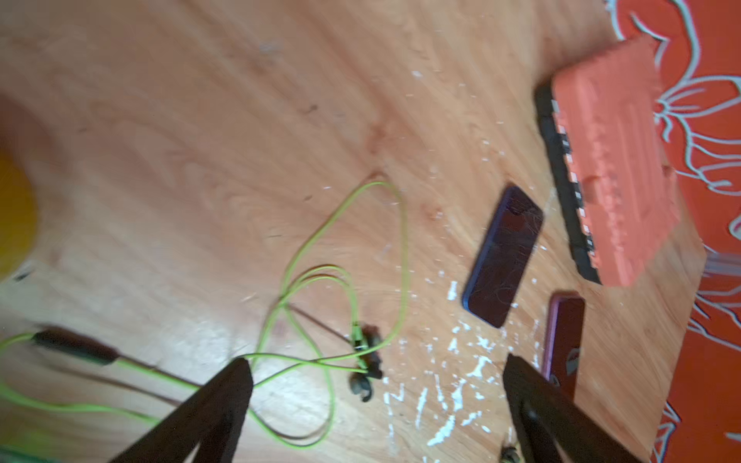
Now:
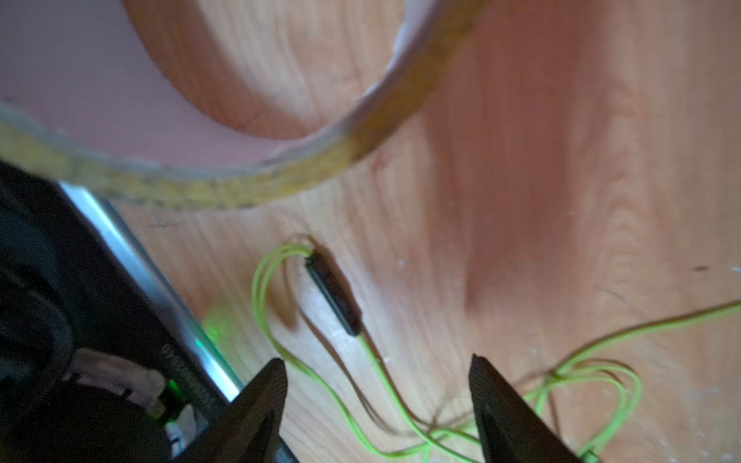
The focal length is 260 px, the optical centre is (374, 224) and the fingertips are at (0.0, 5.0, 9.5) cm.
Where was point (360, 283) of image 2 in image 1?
[99, 330]
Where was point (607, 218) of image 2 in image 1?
[228, 205]
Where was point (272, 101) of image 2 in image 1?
out of view
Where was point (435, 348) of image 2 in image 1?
[187, 333]
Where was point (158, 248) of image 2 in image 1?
out of view
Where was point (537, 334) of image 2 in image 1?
[250, 284]
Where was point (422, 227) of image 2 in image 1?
[114, 273]
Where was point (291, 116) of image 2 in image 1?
out of view
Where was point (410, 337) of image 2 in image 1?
[162, 339]
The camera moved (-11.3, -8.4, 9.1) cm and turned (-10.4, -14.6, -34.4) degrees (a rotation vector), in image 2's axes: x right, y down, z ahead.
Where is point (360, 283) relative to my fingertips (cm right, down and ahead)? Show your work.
In image 1: (99, 330)
Lens distortion: small
Corrected for the turn = (99, 330) rotated by (10.4, 14.6, 34.4) degrees = (213, 146)
Shift in x = 213 − 360 = -147 px
Pixels from centre = 213 − 374 = -161 px
Depth = (focal length × move right − pixels from centre × move ahead) / shift = (260 × (-11.3) − (-161) × 9.1) / (-147) = (-2938 − (-1465.1)) / (-147) = -1472.9 / (-147) = 10.0 cm
Right of the camera = (x − centre x) × depth / focal length = (360 − 374) × 10.0 / 260 = -0.5 cm
Down from the camera = (y − centre y) × depth / focal length = (283 − 224) × 10.0 / 260 = 2.3 cm
Offset = (right, down, depth) − fingertips = (-0.5, 2.3, 10.0) − (0.0, 5.0, 9.5) = (-0.5, -2.7, 0.5) cm
Is that point where the fingertips would close? no
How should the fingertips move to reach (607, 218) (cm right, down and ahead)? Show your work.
In image 1: (228, 205)
Lens distortion: small
Corrected for the turn = (228, 205) rotated by (10.4, 14.6, 34.4) degrees = (344, 104)
Shift in x = 344 − 607 = -263 px
Pixels from centre = 344 − 374 = -30 px
Depth = (focal length × move right − pixels from centre × move ahead) / shift = (260 × (-11.3) − (-30) × 9.1) / (-263) = (-2938 − (-273)) / (-263) = -2665 / (-263) = 10.1 cm
Right of the camera = (x − centre x) × depth / focal length = (607 − 374) × 10.1 / 260 = 9.1 cm
Down from the camera = (y − centre y) × depth / focal length = (218 − 224) × 10.1 / 260 = -0.2 cm
Offset = (right, down, depth) − fingertips = (9.1, -0.2, 10.1) − (0.0, 5.0, 9.5) = (9.1, -5.2, 0.6) cm
Is that point where the fingertips would close? no
